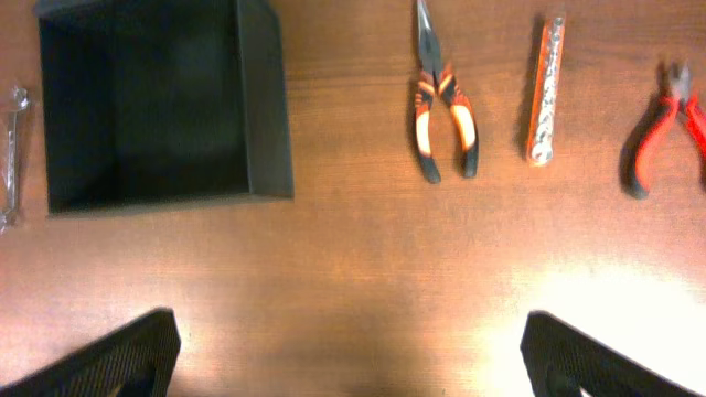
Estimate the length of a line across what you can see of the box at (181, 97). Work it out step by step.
Physical size ≈ 21.4 cm
Endpoints: (44, 107), (284, 90)
Apparent size = sqrt((284 - 44)^2 + (107 - 90)^2) = 241 px
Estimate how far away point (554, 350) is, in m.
0.08
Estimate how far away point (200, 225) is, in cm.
37.4
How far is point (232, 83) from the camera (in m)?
0.37
